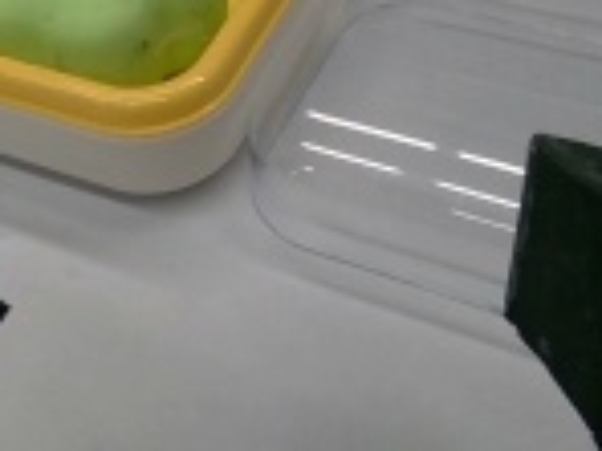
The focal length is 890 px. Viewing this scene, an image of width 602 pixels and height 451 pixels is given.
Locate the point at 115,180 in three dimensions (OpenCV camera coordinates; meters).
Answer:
(-0.043, -0.010, 0.201)

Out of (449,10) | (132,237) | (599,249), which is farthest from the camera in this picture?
(449,10)

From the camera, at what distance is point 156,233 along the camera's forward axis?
0.206m

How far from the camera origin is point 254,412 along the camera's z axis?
0.179m

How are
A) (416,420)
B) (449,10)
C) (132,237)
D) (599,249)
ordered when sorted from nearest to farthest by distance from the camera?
(599,249)
(416,420)
(132,237)
(449,10)

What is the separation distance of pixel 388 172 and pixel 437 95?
3.0cm

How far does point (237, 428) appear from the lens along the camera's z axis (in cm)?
17.7

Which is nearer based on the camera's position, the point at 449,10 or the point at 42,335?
the point at 42,335

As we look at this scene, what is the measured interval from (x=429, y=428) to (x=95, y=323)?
72 mm

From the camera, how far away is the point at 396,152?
220 mm

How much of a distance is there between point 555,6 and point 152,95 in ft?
0.419

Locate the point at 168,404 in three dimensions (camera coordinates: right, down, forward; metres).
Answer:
(-0.027, 0.036, 0.180)

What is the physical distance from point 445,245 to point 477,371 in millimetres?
31

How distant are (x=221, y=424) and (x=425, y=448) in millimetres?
39

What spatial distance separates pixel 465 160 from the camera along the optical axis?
0.219 m

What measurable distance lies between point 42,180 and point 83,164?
0.90 inches

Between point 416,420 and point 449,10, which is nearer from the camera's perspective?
point 416,420

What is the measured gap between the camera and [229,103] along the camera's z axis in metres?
0.195

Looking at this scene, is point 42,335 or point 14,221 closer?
point 42,335

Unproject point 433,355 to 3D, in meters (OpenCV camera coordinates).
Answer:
(0.026, 0.026, 0.188)

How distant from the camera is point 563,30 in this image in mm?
248

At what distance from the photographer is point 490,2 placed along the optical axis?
0.255 metres

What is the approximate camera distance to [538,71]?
238 mm
